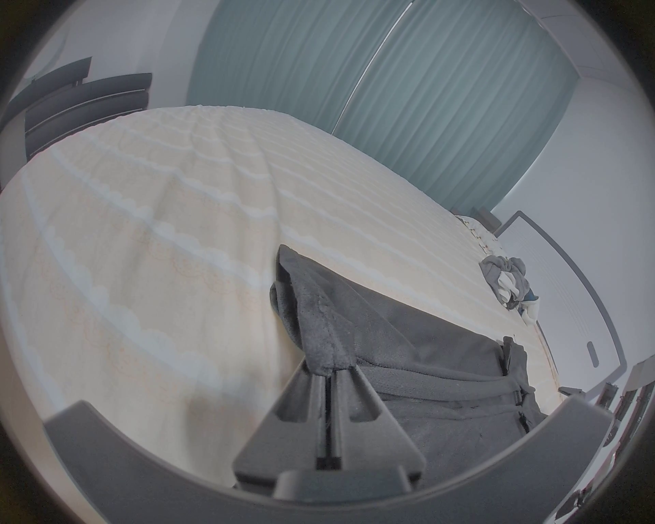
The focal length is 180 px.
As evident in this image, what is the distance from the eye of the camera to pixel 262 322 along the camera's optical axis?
0.114m

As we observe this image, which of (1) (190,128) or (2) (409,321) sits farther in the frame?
(1) (190,128)

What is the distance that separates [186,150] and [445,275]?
511 millimetres

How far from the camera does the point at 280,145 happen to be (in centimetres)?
38.1

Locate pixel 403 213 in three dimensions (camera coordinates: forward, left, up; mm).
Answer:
(445, -204, 131)

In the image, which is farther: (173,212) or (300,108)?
(300,108)

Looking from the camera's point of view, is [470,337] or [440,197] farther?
[440,197]

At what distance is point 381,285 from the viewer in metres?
0.201

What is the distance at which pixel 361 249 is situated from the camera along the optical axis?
9.03 inches

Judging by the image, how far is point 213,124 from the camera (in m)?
0.317

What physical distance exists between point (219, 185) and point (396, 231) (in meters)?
0.310

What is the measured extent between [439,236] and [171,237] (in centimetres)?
62.6

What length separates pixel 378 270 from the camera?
21.8cm

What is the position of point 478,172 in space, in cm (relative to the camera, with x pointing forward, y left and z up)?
(119.2, -138.5, 82.0)

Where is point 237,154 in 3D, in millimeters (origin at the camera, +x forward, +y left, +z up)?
(252, 151, 182)

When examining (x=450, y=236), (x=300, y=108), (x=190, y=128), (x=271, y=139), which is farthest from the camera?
(x=300, y=108)

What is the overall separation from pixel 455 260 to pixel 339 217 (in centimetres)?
39.0

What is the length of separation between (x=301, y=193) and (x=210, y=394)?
0.257m

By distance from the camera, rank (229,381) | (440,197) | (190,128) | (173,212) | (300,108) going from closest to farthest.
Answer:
(229,381) < (173,212) < (190,128) < (300,108) < (440,197)

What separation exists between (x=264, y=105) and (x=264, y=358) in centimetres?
186.5

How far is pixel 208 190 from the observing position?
0.558 ft

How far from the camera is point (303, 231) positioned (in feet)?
0.656

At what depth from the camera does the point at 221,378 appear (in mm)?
81
